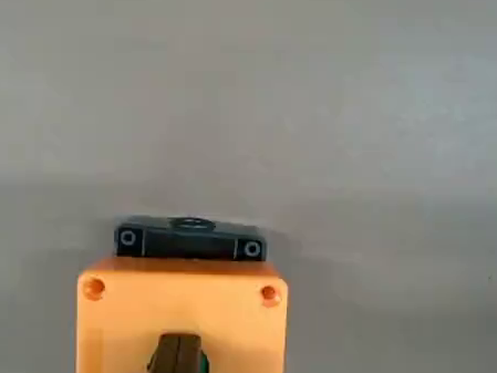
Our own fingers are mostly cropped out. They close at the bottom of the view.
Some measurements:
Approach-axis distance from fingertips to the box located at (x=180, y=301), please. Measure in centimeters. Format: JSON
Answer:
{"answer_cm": 0.8}
